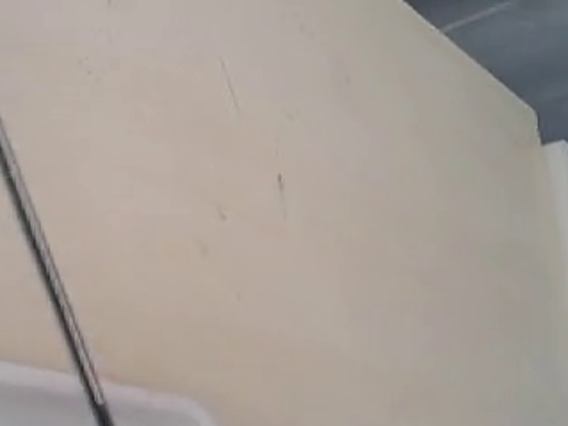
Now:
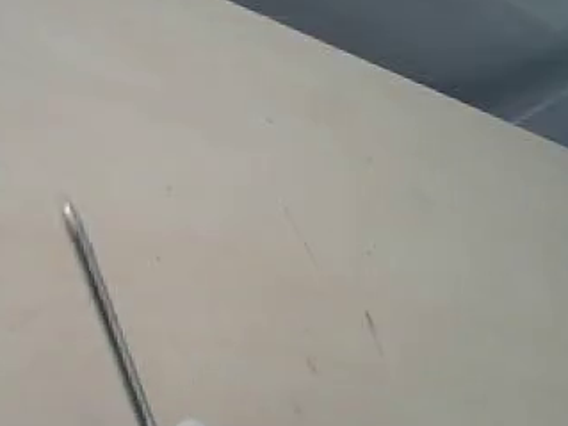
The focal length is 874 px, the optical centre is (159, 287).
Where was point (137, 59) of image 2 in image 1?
out of view
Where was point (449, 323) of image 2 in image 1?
[350, 202]
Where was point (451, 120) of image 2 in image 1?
[383, 8]
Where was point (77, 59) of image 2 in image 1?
out of view
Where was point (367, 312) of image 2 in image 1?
[280, 175]
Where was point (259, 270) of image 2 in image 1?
[186, 108]
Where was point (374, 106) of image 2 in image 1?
out of view
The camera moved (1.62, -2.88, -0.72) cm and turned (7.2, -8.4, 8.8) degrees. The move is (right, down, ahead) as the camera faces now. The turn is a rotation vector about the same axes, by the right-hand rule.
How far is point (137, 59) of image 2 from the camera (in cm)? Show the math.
In image 1: out of view, so can't triangulate
Estimated depth ≈ 42.1 cm
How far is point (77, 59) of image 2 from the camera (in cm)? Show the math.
In image 1: out of view, so can't triangulate
Estimated depth ≈ 39.4 cm
